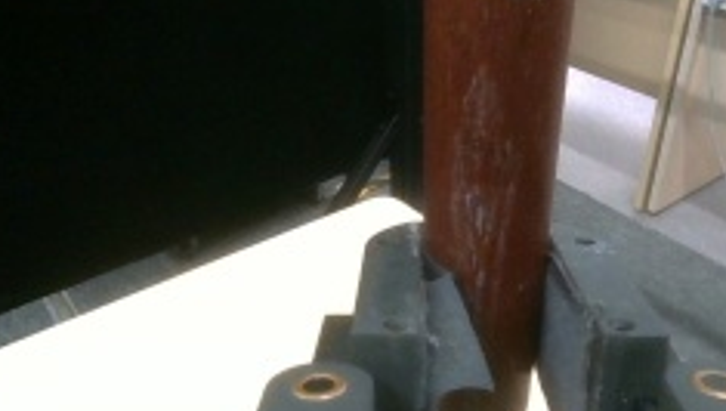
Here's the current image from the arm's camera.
> Please determine whether pixel (122, 400) is closer to the camera than pixel (261, 91).
A. Yes B. No
A.
> Estimate the camera's range to pixel (582, 295).
A. 1.9 inches B. 3.1 inches
B.
> Could you figure out which of pixel (143, 397) and pixel (171, 159) is farther away?
A. pixel (143, 397) B. pixel (171, 159)
B.
> How far is pixel (486, 304) from me, looking through this camera?
A. 3.6 inches B. 16.1 inches C. 7.6 inches
A.
> Q: distance between pixel (261, 91) and pixel (437, 91)?
A. 67.9 inches B. 301.3 inches C. 32.2 inches D. 143.0 inches
C.
> How far does pixel (486, 304) sit from pixel (171, 159)?
A. 31.2 inches B. 56.1 inches C. 17.3 inches D. 9.6 inches
A.
> What's the depth to pixel (437, 91)?
A. 6.3 inches B. 3.4 inches
B.
> distance pixel (582, 295) and pixel (143, 397)
A. 9.8 inches B. 39.3 inches C. 78.9 inches D. 19.6 inches
D.
